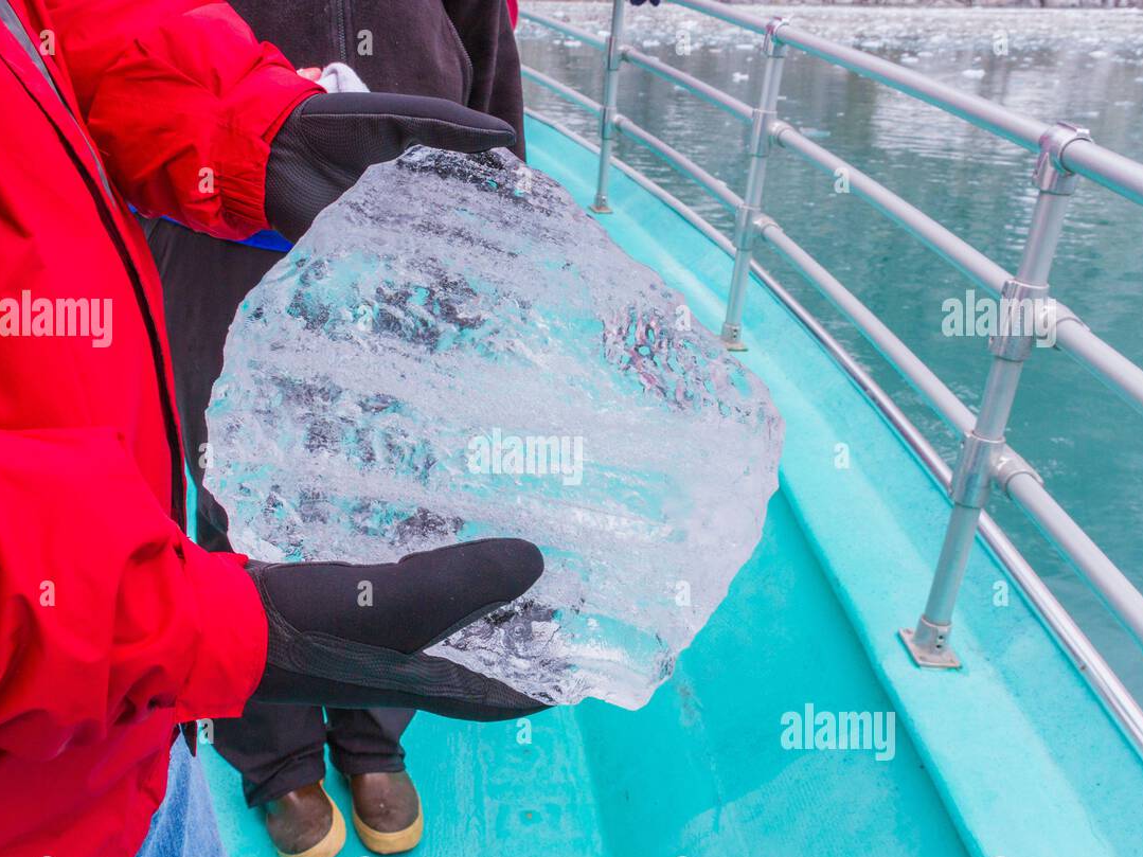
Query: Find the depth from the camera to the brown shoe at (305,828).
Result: 1.90 m.
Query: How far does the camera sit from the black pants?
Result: 1.78 m.
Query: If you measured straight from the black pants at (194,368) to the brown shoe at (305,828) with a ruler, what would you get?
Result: 0.67 m.
